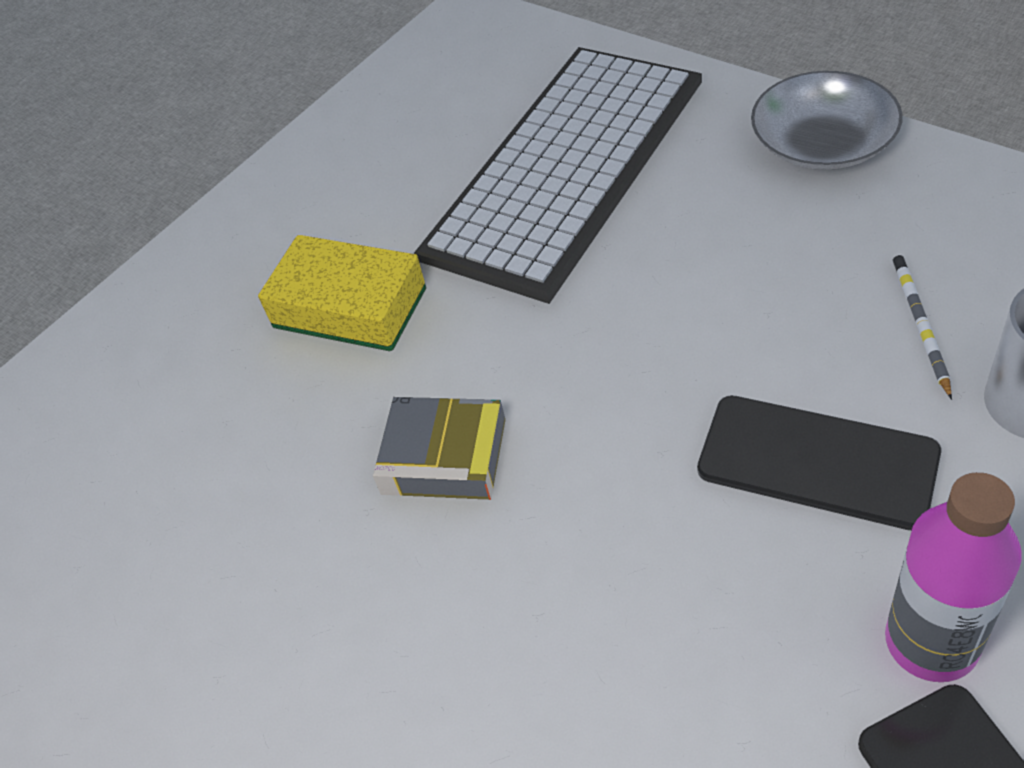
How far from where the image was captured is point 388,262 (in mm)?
888

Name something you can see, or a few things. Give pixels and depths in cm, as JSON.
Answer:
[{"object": "bottle", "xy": [954, 580], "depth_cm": 56.9}, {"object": "sponge", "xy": [343, 292], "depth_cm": 87.5}]

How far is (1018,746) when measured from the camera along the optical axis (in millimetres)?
628

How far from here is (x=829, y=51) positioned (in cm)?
209.5

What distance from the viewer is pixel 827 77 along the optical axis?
0.977 meters

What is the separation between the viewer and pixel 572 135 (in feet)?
3.243

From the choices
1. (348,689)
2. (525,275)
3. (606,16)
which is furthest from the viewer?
(606,16)

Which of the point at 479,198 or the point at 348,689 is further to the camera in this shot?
the point at 479,198

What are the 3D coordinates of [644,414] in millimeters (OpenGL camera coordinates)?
(97, -22, -809)

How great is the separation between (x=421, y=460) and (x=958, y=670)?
0.369m

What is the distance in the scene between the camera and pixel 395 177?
3.327 feet

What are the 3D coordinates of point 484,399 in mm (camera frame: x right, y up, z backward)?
(-20, -11, -805)

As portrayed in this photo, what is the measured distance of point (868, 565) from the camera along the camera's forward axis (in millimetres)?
710

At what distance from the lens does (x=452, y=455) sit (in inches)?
30.63

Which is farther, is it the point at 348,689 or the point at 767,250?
the point at 767,250

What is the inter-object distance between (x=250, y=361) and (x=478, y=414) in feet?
0.713

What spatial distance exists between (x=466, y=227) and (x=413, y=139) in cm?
15.8

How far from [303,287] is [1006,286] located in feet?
1.781
